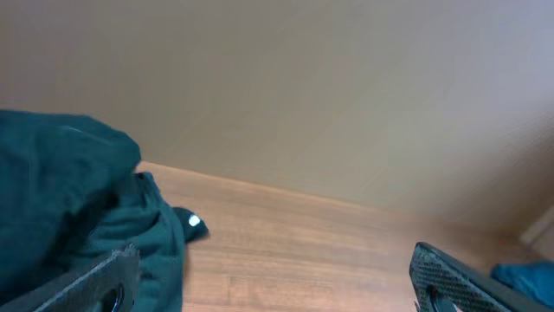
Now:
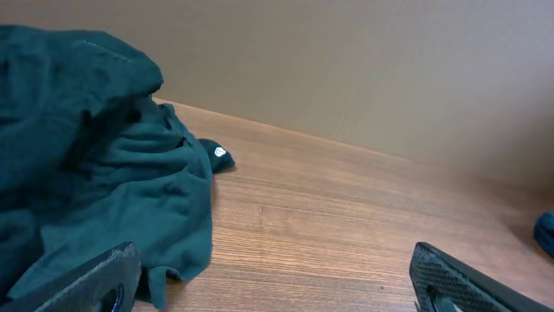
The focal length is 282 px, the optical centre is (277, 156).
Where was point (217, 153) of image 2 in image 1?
[191, 223]
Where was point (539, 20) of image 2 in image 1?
[478, 92]
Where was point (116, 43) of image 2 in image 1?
[98, 126]
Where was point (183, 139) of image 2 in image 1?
[158, 214]
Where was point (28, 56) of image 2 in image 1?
[16, 158]
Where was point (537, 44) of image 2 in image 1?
[480, 110]
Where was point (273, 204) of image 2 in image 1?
[242, 273]
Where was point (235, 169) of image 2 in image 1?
[208, 236]
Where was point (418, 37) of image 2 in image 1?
[377, 105]
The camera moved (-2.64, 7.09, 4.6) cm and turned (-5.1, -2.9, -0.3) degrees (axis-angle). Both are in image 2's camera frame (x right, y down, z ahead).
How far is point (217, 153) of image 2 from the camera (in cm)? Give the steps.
In image 1: (191, 223)
Lens distortion: small
With the camera's turn undone = (191, 223) rotated by (5.1, 2.9, 0.3) degrees = (207, 196)
Shift in y = 196 - 153 = 43 px
Pixels from centre = 196 - 156 = 40 px
Depth = (focal length * move down - pixels from centre * move ahead) / shift = (282 * 7.09 - 40 * 4.6) / 43 = (1999.38 - 184) / 43 = 1815.38 / 43 = 42.2 cm
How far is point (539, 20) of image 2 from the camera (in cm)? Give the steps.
In image 1: (478, 92)
Lens distortion: small
With the camera's turn undone = (478, 92) rotated by (5.1, 2.9, 0.3) degrees = (506, 63)
Shift in y = 63 - 20 = 43 px
Pixels from centre = 63 - 156 = -93 px
Depth = (focal length * move down - pixels from centre * move ahead) / shift = (282 * 7.09 - (-93) * 4.6) / 43 = (1999.38 - (-427.8)) / 43 = 2427.18 / 43 = 56.4 cm
